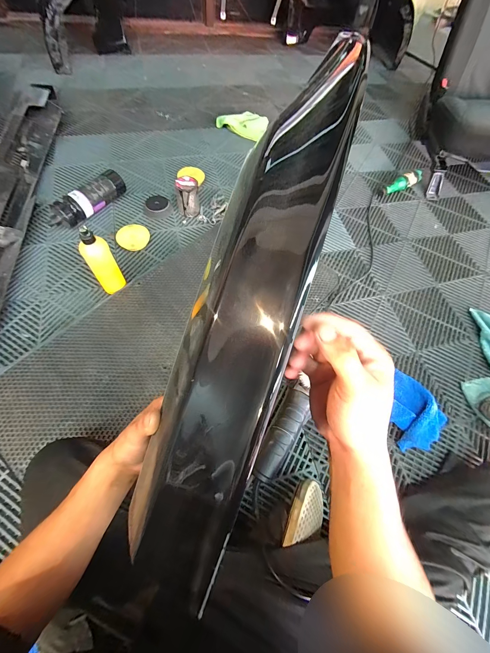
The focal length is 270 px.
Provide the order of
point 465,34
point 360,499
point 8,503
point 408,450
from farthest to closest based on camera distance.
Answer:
1. point 465,34
2. point 408,450
3. point 8,503
4. point 360,499

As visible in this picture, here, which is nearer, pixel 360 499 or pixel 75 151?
pixel 360 499

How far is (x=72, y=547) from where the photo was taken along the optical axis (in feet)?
1.01

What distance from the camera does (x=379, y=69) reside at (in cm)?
156.9

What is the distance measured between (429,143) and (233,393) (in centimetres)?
147.8

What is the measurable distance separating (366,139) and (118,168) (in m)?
1.08

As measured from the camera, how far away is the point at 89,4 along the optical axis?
133.4cm

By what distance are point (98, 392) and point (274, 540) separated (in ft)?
1.59

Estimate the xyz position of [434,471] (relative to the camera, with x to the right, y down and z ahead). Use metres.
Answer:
(0.436, 0.334, 0.615)

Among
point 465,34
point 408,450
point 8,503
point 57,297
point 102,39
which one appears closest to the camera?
point 8,503

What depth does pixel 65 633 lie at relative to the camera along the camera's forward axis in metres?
0.36

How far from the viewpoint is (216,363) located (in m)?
0.22

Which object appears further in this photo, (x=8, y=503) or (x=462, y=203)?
(x=462, y=203)

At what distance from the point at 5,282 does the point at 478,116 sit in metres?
1.58

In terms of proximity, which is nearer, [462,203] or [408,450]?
[408,450]

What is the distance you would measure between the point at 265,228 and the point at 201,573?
0.27 meters

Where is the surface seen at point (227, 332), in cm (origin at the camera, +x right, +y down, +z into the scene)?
(-1.4, 0.5, 21.6)

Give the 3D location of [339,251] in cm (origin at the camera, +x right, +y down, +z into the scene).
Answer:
(32.0, -25.3, 90.6)

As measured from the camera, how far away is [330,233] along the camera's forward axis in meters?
0.94

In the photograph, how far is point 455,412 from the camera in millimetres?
684

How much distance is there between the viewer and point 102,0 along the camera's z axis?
1.27 meters

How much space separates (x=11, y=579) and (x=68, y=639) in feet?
0.55

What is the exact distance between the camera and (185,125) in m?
1.25
